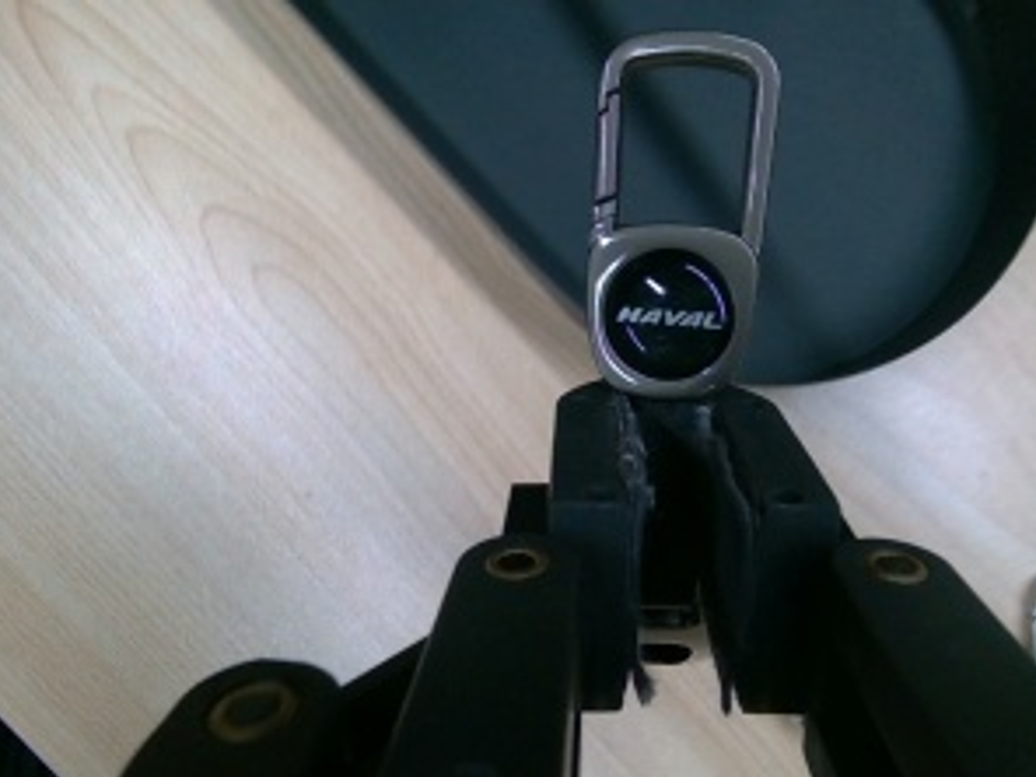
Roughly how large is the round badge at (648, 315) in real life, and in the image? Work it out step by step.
Real size ≈ 1.6 cm
Opposite edges: (603, 315), (733, 315)
Size in the image = 733 − 603 = 130 px
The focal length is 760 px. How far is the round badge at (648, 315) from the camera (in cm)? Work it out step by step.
Depth = focal length × real size / size in the image = 760 × 1.6 / 130 = 9.4 cm
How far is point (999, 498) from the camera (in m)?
0.231
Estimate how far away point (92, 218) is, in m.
0.211
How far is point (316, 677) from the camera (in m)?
0.062
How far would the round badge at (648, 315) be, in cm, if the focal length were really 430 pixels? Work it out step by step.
Depth = focal length × real size / size in the image = 430 × 1.6 / 130 = 5.3 cm
